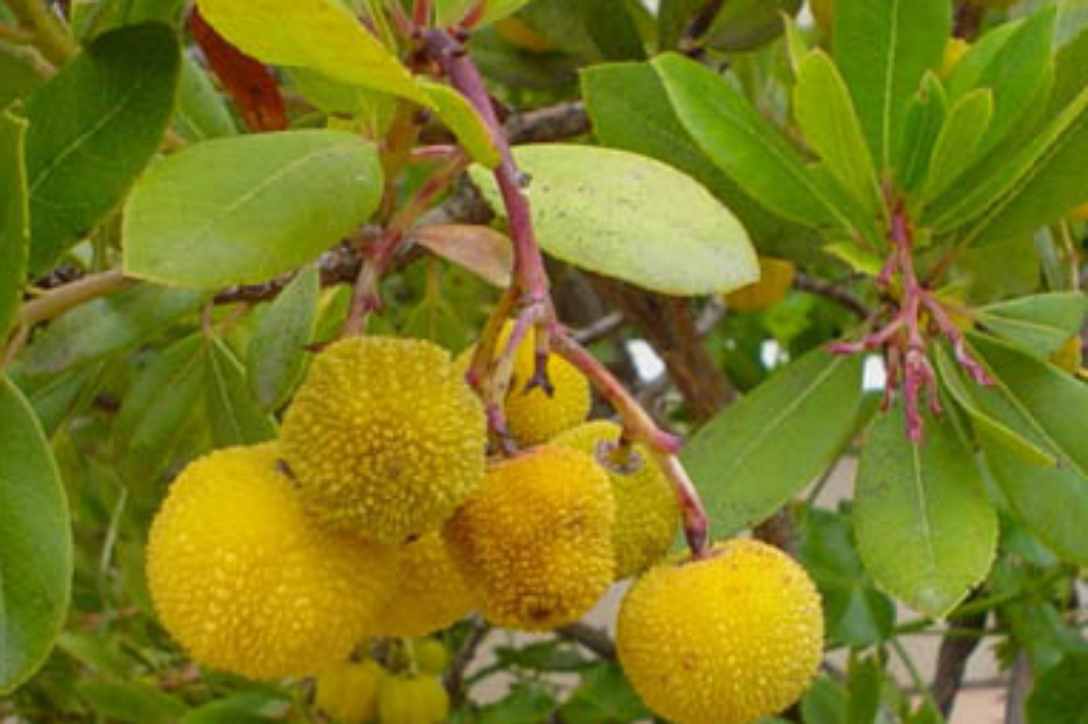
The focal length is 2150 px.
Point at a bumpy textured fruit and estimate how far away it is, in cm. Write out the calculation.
Position in the image: (260, 571)
Endpoints: (163, 500), (354, 645)
Apparent span = sqrt((354 - 163)**2 + (645 - 500)**2) = 240 px
Physical span ~ 2.5 cm
Distance from the camera = focal length * physical span / apparent span = 2150 * 2.5 / 240 = 22.4 cm
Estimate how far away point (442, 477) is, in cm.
21.3
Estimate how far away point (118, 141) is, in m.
0.233
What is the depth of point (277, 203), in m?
0.208
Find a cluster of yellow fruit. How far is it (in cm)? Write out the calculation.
Position in the image: (462, 543)
Endpoints: (166, 503), (816, 600)
Apparent span = sqrt((816 - 166)**2 + (600 - 503)**2) = 657 px
Physical span ~ 6.7 cm
Distance from the camera = focal length * physical span / apparent span = 2150 * 6.7 / 657 = 21.9 cm
